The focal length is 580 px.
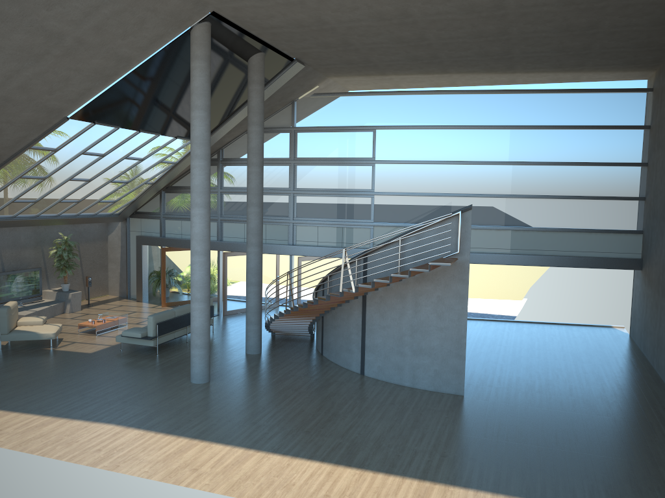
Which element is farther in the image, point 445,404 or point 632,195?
point 632,195

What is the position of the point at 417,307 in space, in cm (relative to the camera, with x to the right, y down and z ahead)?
(166, 114, 1120)

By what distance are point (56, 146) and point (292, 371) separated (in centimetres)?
722

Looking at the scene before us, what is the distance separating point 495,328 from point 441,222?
7.14m

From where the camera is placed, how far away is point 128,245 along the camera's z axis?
20307 millimetres

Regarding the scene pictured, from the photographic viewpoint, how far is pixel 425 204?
16.2 m

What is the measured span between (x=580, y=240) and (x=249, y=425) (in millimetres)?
10656

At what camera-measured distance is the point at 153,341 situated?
13.3m

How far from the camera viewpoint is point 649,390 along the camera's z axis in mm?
11505

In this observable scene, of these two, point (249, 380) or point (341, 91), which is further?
point (341, 91)

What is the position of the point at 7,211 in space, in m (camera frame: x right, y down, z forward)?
(-8.49, -0.98, 15.04)

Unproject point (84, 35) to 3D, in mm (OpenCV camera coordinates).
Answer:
(-4133, -3559, 9607)

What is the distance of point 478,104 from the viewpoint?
620 inches

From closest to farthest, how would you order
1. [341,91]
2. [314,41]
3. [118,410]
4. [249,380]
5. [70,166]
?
[118,410] < [249,380] < [314,41] < [70,166] < [341,91]

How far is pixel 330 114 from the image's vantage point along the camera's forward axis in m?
16.7

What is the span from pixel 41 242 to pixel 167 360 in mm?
7890

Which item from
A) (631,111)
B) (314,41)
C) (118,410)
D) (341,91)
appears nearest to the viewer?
(118,410)

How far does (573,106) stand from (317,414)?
1090 cm

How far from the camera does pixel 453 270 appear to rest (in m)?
10.8

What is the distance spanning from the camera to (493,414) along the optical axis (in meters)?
10.1

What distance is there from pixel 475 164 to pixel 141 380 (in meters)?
10.2

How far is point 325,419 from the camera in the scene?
966 cm

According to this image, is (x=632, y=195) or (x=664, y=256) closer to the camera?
(x=664, y=256)
